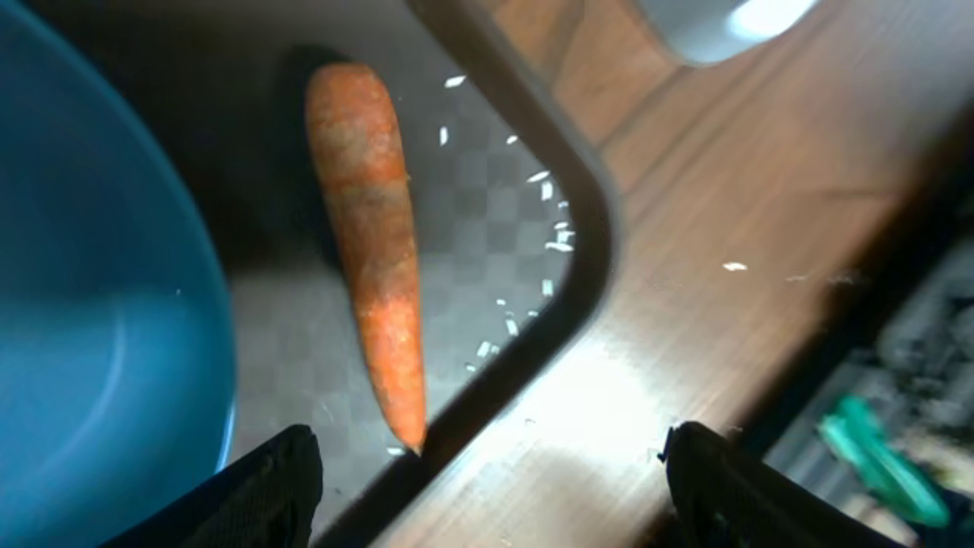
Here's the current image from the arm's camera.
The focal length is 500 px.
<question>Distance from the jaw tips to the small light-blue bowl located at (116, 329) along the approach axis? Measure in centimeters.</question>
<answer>6.0 centimeters</answer>
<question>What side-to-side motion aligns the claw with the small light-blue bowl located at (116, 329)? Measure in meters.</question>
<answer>left: 0.117 meters</answer>
